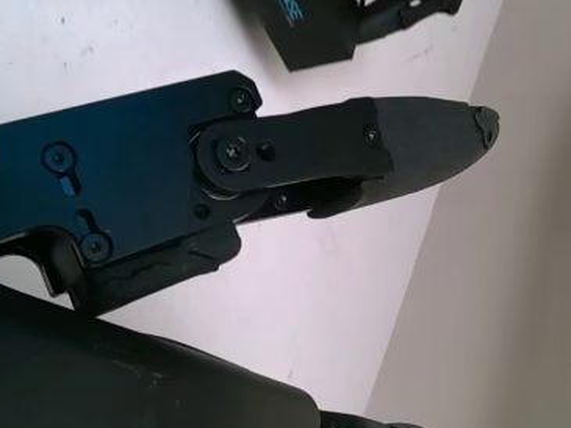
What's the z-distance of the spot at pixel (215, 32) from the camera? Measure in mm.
346 millimeters
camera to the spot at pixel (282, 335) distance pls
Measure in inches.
18.6 inches
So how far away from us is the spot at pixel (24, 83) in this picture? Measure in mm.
243 millimeters
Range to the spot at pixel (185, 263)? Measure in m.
0.088 meters
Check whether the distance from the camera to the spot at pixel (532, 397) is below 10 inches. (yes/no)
No
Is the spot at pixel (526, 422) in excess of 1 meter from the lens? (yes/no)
No
